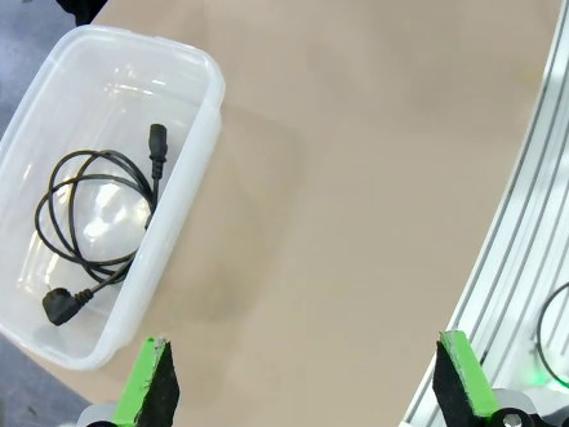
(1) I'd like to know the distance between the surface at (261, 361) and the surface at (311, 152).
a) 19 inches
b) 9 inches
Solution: b
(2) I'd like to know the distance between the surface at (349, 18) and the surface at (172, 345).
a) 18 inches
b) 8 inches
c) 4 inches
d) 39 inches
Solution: a
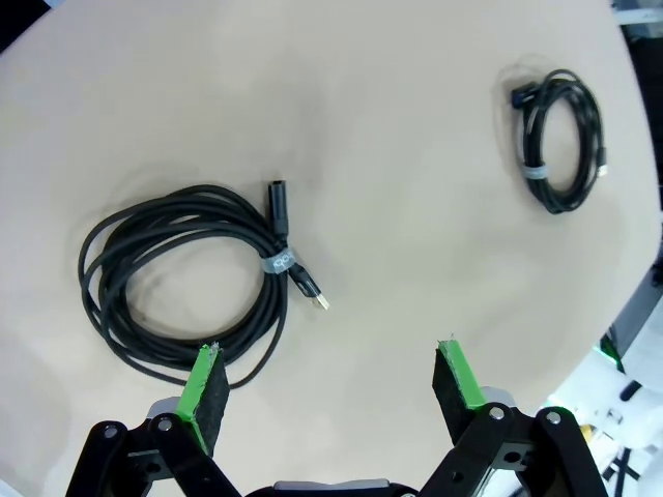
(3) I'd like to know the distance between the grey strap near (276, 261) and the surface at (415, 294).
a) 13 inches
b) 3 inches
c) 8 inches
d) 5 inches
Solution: d
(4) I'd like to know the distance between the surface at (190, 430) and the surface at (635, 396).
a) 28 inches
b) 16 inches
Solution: a
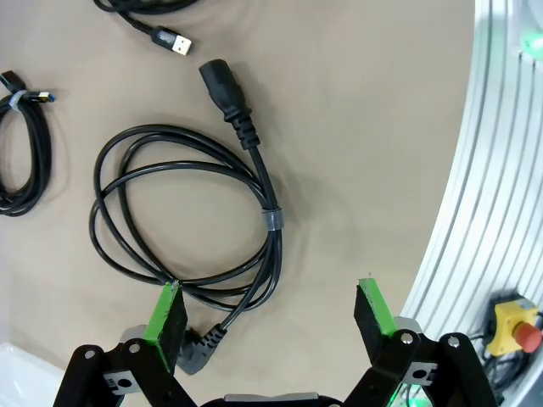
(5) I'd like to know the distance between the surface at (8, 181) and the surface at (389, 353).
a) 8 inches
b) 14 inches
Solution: b
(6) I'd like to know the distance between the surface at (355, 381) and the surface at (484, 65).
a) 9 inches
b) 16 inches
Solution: b
